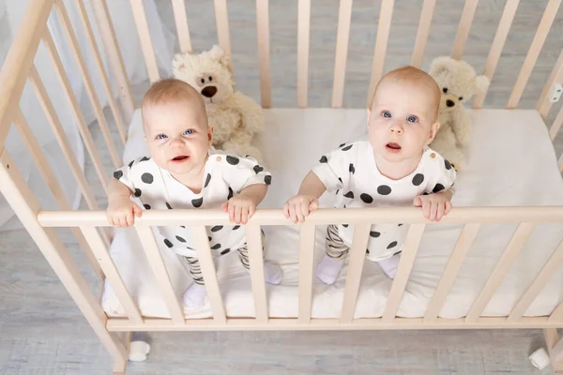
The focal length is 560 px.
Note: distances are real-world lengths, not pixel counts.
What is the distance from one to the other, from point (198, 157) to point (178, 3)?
51 cm

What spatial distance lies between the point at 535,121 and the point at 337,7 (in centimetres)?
104

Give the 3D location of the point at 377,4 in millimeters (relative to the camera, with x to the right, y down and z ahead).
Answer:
(391, -747, 2270)

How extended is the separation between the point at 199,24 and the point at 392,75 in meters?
1.39

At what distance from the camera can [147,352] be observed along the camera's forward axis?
1.45m

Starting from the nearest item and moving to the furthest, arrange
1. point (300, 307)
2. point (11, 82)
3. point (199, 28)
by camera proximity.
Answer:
point (11, 82), point (300, 307), point (199, 28)

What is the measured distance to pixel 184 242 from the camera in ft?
3.62

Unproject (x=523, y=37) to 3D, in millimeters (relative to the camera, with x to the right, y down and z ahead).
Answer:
(931, -577, 2148)

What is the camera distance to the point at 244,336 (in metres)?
1.49

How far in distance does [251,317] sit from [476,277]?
1.64 ft

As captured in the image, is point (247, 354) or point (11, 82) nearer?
point (11, 82)

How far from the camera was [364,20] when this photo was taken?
222 cm

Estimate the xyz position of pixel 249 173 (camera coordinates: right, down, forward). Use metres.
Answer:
(-0.06, -0.03, 1.05)

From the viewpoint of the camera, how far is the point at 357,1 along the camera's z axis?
2.28 meters

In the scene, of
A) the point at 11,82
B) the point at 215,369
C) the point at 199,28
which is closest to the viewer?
the point at 11,82

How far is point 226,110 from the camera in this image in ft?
4.61

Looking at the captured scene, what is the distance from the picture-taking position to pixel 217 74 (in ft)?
4.45

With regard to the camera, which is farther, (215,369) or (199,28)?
(199,28)

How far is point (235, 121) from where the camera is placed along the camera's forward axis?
1.40m

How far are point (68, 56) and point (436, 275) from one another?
4.01ft

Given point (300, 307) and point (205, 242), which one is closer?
point (205, 242)

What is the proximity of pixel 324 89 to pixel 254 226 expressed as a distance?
1.20 meters

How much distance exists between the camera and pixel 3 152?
0.82 m
